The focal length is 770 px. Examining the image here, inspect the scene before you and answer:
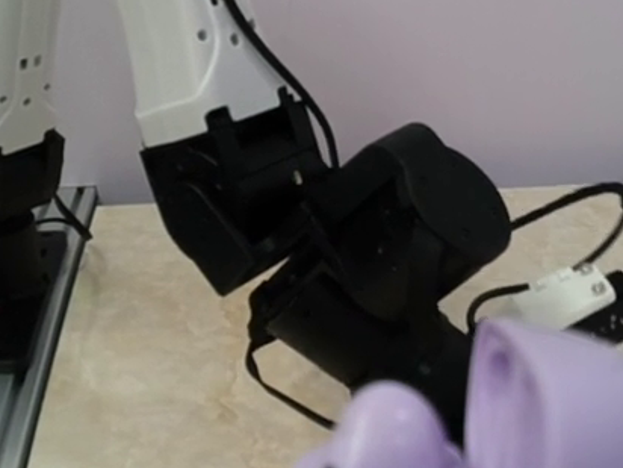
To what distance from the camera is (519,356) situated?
0.080m

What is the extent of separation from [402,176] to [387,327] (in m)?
0.078

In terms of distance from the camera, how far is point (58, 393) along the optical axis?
49.3cm

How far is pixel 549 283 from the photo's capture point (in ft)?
1.221

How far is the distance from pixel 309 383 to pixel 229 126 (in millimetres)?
222

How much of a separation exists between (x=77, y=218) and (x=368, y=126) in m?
0.312

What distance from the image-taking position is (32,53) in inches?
18.69

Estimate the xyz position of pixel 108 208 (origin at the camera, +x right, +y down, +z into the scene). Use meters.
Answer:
(-0.200, -0.024, 0.750)

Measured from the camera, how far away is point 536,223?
28.67 inches

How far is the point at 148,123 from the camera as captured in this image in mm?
360

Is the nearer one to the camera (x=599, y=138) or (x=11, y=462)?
(x=11, y=462)

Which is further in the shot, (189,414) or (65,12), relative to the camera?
(65,12)

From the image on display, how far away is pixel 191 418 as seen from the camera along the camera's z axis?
47.4 cm

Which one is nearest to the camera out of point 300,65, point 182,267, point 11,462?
point 11,462

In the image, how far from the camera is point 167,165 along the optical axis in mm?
363

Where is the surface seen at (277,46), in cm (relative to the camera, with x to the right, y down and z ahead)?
(-3.5, -18.7, 75.7)

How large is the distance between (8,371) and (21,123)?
167 mm
